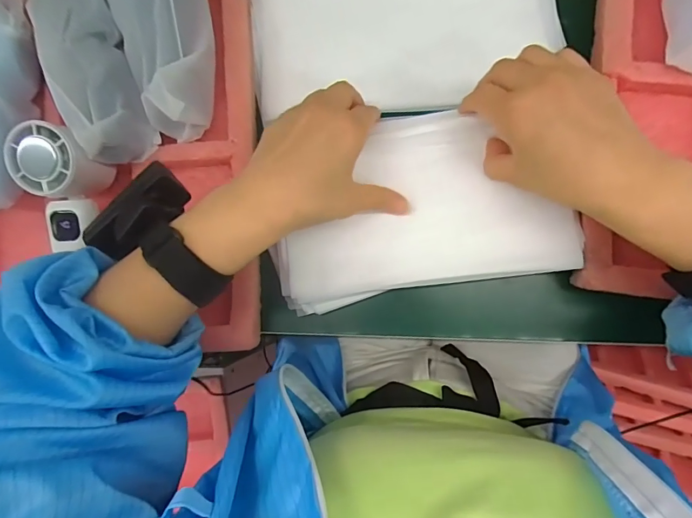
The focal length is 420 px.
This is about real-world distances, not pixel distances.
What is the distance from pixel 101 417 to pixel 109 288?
77 millimetres

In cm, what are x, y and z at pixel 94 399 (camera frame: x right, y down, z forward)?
(-14.0, 7.8, 22.6)

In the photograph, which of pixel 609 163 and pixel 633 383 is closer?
pixel 609 163

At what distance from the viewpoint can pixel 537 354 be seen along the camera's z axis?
483mm

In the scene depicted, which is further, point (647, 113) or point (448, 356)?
point (448, 356)

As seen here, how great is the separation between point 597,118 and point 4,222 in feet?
1.57

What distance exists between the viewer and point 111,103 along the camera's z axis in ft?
1.06

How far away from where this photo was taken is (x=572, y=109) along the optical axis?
0.26 meters

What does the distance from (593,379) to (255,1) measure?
539mm

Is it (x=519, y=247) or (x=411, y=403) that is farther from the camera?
(x=411, y=403)

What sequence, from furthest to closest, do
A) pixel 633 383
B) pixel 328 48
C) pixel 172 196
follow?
pixel 633 383
pixel 328 48
pixel 172 196

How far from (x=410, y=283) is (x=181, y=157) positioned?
21.8 cm

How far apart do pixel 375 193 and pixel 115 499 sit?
0.798 feet

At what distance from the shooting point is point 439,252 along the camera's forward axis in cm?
35.0

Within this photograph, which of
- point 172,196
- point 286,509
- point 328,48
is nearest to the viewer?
point 286,509

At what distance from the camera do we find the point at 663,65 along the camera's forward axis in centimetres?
31.8

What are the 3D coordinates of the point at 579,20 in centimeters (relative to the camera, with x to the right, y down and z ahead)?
(19.5, -19.9, 35.8)

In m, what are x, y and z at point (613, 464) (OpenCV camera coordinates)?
(0.144, 0.111, 0.223)

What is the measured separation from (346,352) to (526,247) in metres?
0.24

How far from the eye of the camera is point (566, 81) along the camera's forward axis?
0.27 meters

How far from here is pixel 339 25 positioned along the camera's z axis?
1.192ft

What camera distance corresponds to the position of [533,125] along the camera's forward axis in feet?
0.88

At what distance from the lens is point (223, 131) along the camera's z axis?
35.5 centimetres
